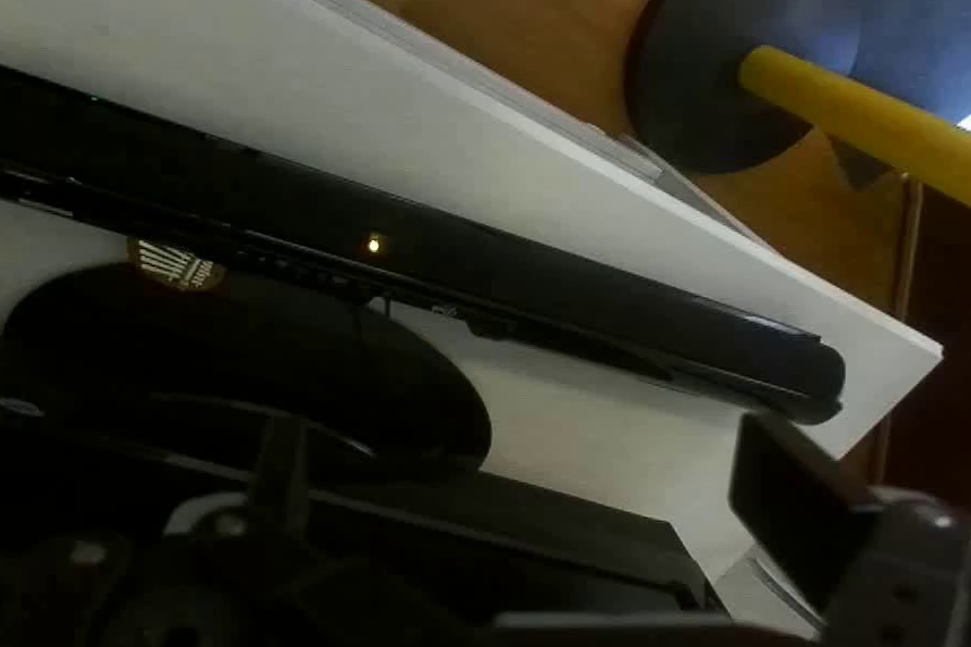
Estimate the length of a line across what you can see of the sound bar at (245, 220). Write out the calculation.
Real span ~ 7.6 cm
Opposite edges: (231, 265), (268, 153)
Apparent span = sqrt((268 - 231)**2 + (265 - 153)**2) = 118 px
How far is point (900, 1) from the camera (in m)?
1.193
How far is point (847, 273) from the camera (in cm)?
153.5
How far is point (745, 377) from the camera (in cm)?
61.3
